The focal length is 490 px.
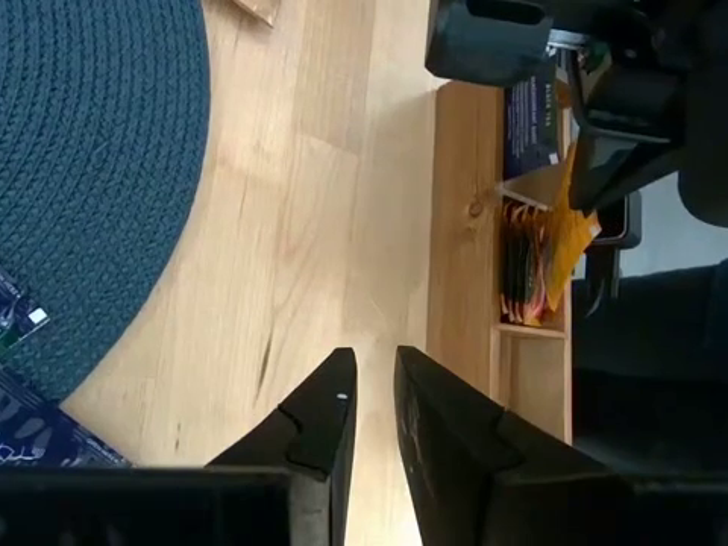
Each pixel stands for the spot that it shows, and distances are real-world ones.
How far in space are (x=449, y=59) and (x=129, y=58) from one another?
14.4 cm

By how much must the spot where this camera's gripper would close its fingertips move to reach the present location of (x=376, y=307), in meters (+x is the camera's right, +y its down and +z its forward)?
(0.005, -0.001, 0.175)

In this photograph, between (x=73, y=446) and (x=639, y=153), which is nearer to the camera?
(x=73, y=446)

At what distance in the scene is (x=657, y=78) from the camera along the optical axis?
0.533 ft

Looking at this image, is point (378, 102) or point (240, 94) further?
point (378, 102)

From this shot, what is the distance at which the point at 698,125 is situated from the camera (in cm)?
13.9

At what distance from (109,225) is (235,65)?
0.103 metres

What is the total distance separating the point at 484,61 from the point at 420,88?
0.592 ft

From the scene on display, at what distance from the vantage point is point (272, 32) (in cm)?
25.6

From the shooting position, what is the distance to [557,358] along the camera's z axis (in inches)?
12.33

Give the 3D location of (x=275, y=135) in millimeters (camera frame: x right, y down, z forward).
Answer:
(-46, -71, 252)

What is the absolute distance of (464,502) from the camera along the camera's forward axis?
6.8cm

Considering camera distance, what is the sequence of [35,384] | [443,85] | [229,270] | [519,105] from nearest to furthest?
[35,384]
[229,270]
[519,105]
[443,85]

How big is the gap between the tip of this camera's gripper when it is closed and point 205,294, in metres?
0.135

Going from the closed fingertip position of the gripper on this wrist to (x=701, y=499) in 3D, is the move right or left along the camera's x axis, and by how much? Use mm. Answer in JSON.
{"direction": "right", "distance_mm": 22}

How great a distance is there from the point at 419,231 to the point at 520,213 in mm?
61

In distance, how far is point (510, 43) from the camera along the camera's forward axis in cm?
14.7

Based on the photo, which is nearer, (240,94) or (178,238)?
(178,238)

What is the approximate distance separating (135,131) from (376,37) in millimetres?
165

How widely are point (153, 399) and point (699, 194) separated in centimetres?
20.6

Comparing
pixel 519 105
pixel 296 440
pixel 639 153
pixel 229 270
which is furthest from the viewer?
pixel 519 105

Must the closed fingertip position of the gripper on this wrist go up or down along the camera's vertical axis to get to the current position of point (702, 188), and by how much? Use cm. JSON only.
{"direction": "up", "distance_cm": 4.2}

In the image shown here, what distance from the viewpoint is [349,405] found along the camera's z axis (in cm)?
7.4

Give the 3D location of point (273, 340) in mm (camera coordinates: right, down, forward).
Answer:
(-45, 34, 242)

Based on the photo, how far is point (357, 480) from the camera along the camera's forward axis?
26.6 cm

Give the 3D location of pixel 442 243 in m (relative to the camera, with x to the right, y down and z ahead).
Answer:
(0.047, -0.018, 0.308)

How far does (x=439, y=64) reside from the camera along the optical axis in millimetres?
156
